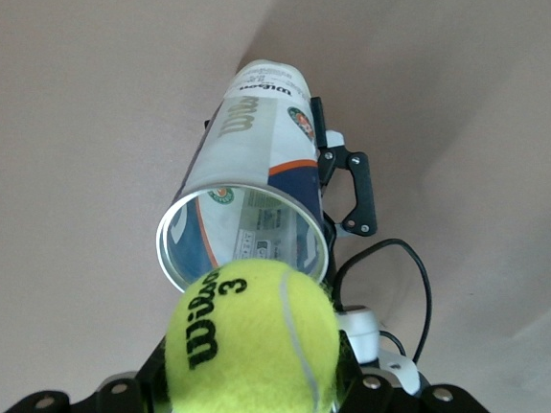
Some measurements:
Let me know the depth of the spot at pixel (x=255, y=408). Tell me briefly.
Roughly 4.2 in from the viewpoint.
Say whether the spot at pixel (x=455, y=298) is located less than 9 in from the camera that shot this. True or false?
false
Which is the far one, the spot at pixel (x=66, y=74) or the spot at pixel (x=31, y=407)? Tell me briefly.
The spot at pixel (x=66, y=74) lies farther out.
What's the camera depth reading for the spot at pixel (x=306, y=224)? Tell me briefly.
Estimated at 7.4 in.
how far apart the spot at pixel (x=362, y=356) and the spot at pixel (x=31, y=407)
Tell me briefly.
About 8.6 in, straight-line.
Find the depth of the spot at pixel (x=362, y=356). Tell me briefly.
The camera is 10.6 in from the spot at pixel (x=362, y=356).
How far away does the spot at pixel (x=498, y=124) sit from the point where this was shot? Tell me briefly.
Close to 13.3 in.
